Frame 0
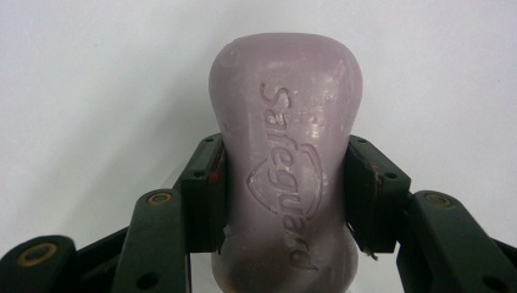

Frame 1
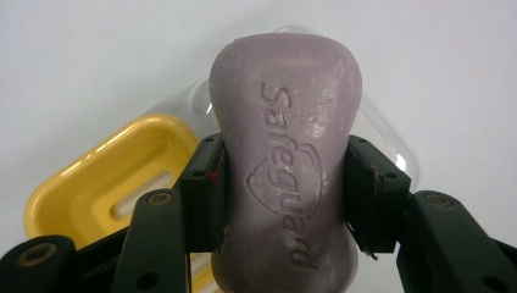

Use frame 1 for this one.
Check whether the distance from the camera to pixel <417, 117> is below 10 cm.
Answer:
nope
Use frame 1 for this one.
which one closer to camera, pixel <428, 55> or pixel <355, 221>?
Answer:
pixel <355, 221>
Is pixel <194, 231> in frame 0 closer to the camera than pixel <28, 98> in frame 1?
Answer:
yep
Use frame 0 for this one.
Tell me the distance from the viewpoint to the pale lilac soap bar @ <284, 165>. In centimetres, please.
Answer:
7.2 cm
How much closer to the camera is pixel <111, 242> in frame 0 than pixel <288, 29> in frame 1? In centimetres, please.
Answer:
11.4 cm
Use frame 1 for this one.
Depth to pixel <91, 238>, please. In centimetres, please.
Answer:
14.9 cm
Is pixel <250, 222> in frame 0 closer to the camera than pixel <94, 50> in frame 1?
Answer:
yep
